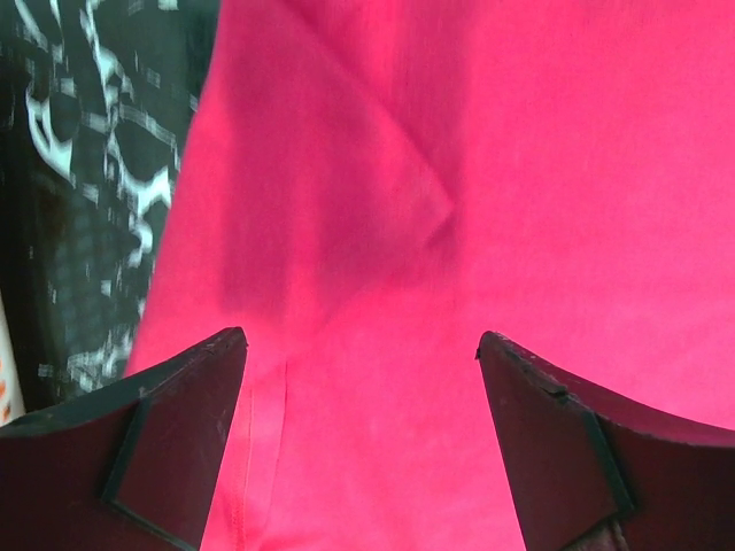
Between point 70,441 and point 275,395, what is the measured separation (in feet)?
0.44

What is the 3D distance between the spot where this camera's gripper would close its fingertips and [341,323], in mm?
37

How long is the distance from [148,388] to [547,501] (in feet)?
0.29

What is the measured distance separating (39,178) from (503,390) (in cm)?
17.8

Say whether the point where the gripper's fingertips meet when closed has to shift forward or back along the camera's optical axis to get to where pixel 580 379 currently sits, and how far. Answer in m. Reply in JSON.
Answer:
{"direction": "back", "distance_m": 0.048}

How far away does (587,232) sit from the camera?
0.581 ft

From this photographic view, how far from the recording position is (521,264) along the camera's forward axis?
7.10 inches

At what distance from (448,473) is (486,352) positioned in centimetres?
10.1

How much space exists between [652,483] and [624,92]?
0.15m

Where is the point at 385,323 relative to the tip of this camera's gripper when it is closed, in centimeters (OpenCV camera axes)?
(0.9, -0.1, 3.8)

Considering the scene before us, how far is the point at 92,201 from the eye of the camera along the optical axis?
0.550 feet

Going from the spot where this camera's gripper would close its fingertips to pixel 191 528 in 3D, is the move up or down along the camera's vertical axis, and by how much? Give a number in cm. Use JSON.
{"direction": "down", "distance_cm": 3.9}

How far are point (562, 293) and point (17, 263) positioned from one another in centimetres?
22.0

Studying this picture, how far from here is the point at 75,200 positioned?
0.17 m

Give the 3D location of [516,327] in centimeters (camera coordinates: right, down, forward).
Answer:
(6.3, 2.1, 19.1)

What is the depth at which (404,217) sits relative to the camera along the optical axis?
16.6 cm

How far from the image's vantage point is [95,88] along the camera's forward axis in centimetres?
15.4

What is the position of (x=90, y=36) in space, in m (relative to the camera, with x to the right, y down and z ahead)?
(-0.093, -0.081, 0.148)

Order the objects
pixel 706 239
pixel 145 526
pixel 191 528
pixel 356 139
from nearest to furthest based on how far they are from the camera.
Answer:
pixel 145 526
pixel 191 528
pixel 356 139
pixel 706 239

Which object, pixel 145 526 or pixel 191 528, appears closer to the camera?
pixel 145 526

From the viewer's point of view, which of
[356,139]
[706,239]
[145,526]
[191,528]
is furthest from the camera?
[706,239]

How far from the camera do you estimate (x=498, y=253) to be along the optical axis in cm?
17.8

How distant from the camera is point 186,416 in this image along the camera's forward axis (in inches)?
3.99

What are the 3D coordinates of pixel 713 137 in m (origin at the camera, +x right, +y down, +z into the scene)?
(0.129, -0.053, 0.165)

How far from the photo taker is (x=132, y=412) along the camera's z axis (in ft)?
0.26

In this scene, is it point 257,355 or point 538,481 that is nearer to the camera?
point 538,481

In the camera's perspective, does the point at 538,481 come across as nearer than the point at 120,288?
Yes
